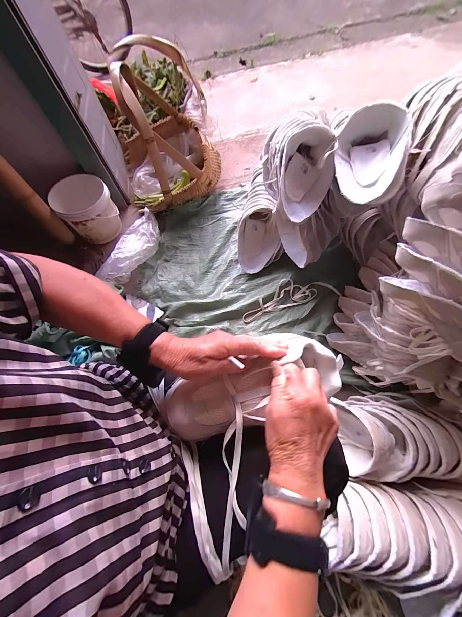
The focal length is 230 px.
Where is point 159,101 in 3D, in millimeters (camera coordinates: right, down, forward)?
(-272, -788, 884)

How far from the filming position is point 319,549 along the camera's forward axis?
0.659 feet

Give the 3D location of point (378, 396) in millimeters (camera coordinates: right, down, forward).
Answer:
(404, 239, 634)

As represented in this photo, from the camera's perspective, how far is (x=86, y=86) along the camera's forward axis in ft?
2.484

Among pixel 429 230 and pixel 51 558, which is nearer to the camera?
pixel 51 558

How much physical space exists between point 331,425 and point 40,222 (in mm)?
1042

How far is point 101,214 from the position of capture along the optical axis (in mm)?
831

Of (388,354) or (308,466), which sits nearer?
(308,466)

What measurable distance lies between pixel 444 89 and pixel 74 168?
106.2 cm

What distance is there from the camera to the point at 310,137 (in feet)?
1.867

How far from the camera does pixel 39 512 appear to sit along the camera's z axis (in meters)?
0.160

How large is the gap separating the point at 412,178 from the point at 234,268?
552 mm

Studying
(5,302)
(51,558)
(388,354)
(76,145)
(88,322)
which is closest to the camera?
(51,558)

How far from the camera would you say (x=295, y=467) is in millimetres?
230

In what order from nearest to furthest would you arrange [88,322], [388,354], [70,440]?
[70,440] → [88,322] → [388,354]

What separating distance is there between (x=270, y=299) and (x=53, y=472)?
2.338ft

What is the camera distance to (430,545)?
0.451 meters

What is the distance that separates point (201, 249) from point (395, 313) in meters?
0.679

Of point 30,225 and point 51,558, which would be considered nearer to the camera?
point 51,558

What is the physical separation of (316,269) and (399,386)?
44.2cm

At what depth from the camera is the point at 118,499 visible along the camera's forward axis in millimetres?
201

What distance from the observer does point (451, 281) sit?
37.0 cm

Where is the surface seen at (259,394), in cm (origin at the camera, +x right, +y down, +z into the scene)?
(3.9, 11.6, 31.4)
